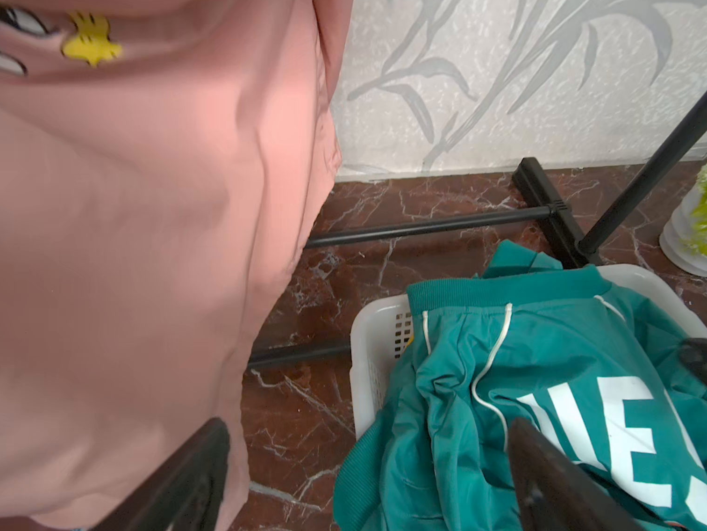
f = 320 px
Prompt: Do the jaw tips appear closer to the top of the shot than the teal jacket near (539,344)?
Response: no

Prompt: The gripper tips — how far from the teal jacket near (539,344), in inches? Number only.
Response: 7.8

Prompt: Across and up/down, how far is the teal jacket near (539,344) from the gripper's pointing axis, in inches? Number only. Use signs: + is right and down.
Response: [5.1, 3.1]

